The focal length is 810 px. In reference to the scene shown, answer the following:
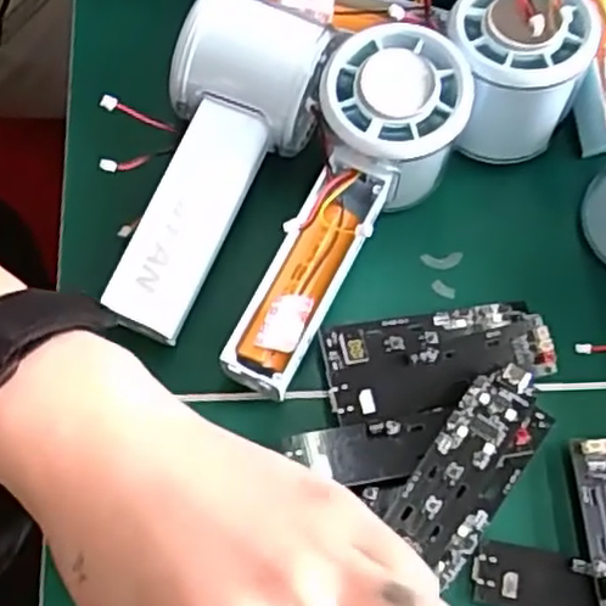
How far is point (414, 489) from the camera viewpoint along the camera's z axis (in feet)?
0.968

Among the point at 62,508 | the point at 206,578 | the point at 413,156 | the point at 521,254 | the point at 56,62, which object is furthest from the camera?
the point at 56,62

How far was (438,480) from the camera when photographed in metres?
0.296

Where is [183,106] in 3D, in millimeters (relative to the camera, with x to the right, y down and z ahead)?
(-51, -83, 341)

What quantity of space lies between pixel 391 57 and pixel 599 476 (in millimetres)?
179

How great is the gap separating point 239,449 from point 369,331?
9.7 centimetres

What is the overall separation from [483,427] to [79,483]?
154 millimetres

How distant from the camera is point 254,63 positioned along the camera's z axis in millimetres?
334

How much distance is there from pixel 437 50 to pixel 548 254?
4.57 inches

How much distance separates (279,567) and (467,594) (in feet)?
0.391

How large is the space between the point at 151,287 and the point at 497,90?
0.516 feet

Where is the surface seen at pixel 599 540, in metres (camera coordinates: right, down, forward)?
(0.109, 0.088, 0.303)

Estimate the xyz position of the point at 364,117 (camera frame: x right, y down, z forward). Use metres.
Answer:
(0.024, -0.072, 0.319)

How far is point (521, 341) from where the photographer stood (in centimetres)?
33.0

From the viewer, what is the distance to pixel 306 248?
0.316 meters

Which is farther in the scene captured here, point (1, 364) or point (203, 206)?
point (203, 206)

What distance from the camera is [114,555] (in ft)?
0.706

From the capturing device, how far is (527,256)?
1.285 feet

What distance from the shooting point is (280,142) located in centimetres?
34.7

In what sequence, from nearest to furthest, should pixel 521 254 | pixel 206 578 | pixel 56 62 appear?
pixel 206 578 < pixel 521 254 < pixel 56 62

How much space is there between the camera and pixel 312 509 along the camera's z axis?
23.5 centimetres

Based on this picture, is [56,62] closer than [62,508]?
No

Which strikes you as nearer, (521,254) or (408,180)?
(408,180)
